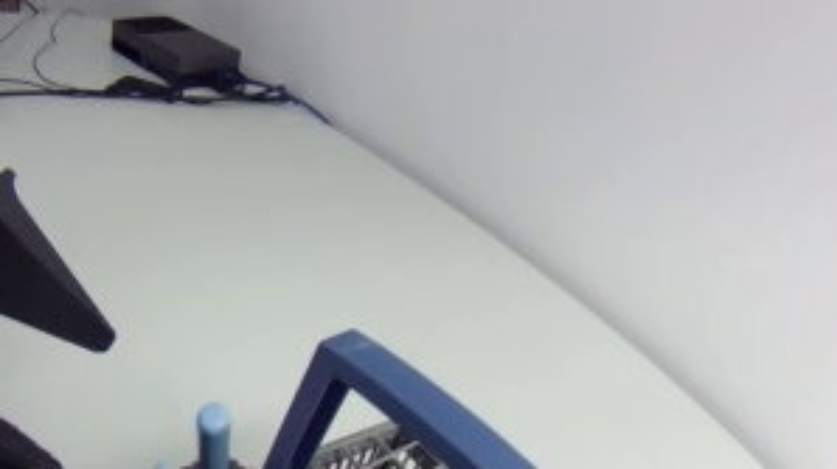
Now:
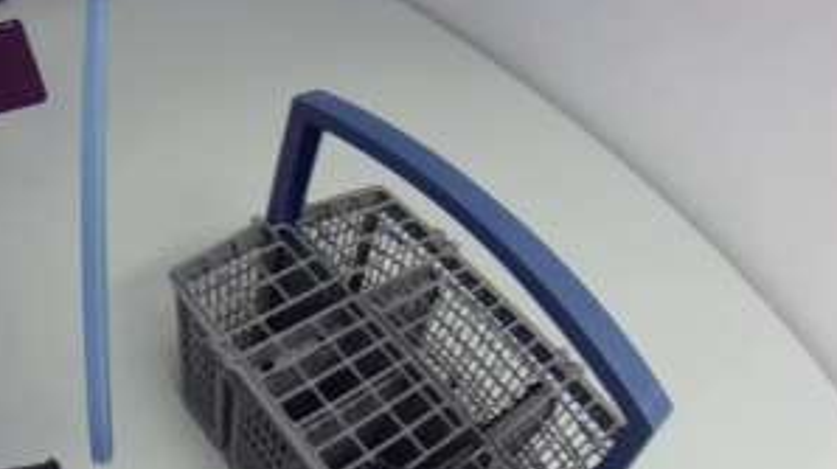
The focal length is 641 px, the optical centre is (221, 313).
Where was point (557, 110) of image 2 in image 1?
[533, 268]
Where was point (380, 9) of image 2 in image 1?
[334, 153]
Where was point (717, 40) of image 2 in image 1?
[718, 187]
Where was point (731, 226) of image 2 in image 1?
[725, 385]
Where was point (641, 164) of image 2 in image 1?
[626, 324]
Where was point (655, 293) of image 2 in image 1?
out of view
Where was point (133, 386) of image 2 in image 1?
out of view
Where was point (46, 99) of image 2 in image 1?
out of view
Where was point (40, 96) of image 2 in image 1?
out of view
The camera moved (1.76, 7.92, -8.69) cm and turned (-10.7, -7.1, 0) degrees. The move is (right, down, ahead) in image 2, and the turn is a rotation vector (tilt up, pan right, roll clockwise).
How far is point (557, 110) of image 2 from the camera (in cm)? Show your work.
In image 1: (533, 268)
Lens distortion: too large to triangulate
Depth by eye ≈ 67.8 cm
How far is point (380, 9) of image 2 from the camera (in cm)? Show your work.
In image 1: (334, 153)
Lens distortion: too large to triangulate
Depth by eye ≈ 83.2 cm
